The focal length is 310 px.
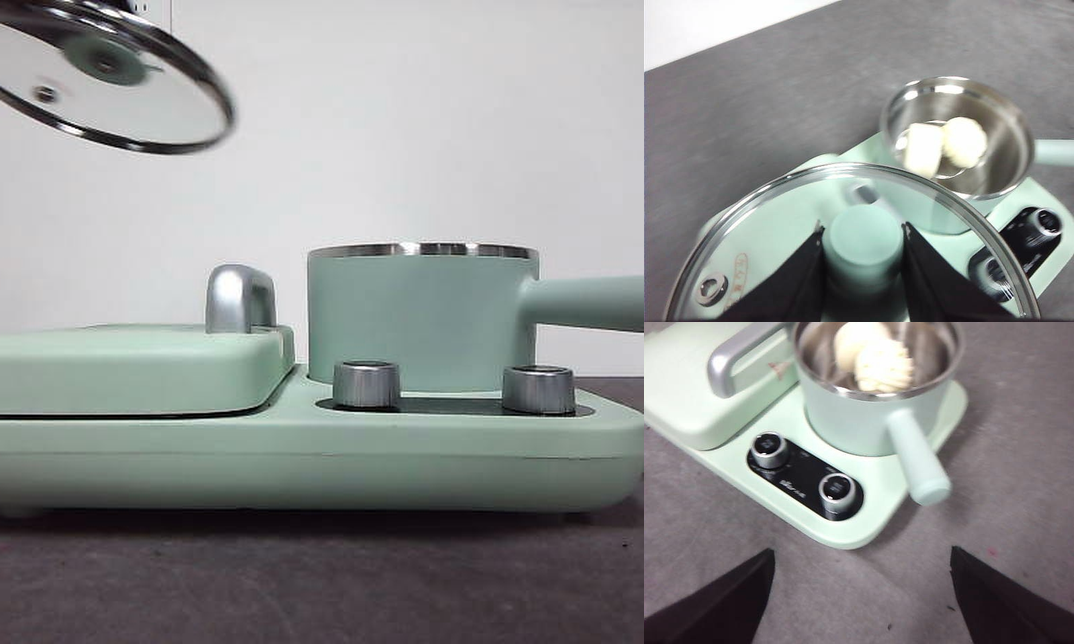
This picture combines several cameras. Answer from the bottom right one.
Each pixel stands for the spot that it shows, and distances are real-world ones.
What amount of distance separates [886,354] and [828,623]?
0.259 meters

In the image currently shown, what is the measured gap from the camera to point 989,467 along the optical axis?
0.391 meters

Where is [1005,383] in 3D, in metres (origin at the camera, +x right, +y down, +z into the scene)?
(0.221, -0.150, 0.470)

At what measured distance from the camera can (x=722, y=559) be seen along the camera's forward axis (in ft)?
1.068

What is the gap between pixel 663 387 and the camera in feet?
1.073

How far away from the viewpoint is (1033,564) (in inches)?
12.95

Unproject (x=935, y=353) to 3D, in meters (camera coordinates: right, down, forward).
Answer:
(0.076, -0.131, 0.315)

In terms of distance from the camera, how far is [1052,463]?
1.297 ft

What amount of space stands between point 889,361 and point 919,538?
0.609 ft

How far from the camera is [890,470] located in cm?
31.9

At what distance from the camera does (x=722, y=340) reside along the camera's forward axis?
36.6cm

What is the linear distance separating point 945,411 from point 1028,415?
156mm

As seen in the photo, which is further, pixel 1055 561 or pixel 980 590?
pixel 1055 561

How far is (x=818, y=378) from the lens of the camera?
0.262 meters

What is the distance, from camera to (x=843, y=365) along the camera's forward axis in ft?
1.081

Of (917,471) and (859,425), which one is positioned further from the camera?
(859,425)

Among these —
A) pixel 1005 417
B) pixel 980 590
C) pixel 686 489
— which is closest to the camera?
pixel 980 590

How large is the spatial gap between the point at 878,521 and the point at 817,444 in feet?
0.356

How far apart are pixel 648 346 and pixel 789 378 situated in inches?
6.53

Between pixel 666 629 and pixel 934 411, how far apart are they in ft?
0.928

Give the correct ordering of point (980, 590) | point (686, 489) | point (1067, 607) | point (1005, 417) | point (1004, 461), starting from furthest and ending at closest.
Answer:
point (1005, 417), point (1004, 461), point (686, 489), point (1067, 607), point (980, 590)

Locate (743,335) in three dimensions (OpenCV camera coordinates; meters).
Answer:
(-0.114, -0.147, 0.313)

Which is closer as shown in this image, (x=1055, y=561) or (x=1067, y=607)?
(x=1067, y=607)
